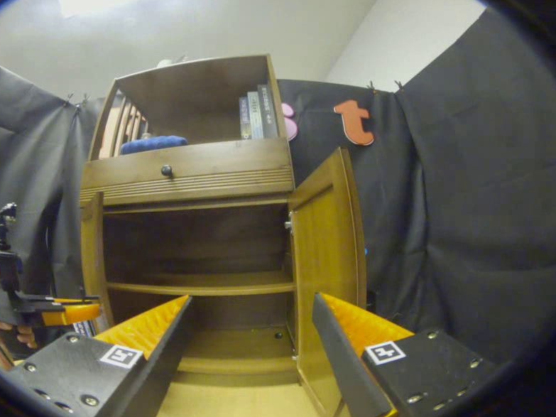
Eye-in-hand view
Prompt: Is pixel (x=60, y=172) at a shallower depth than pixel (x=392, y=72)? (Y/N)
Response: Y

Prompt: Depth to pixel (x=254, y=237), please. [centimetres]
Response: Roughly 87.3 centimetres

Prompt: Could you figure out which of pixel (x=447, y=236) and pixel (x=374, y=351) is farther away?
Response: Pixel (x=447, y=236)

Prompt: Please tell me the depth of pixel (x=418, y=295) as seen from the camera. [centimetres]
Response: Roughly 92.8 centimetres

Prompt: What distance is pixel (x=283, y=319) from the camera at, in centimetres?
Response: Roughly 82.3 centimetres

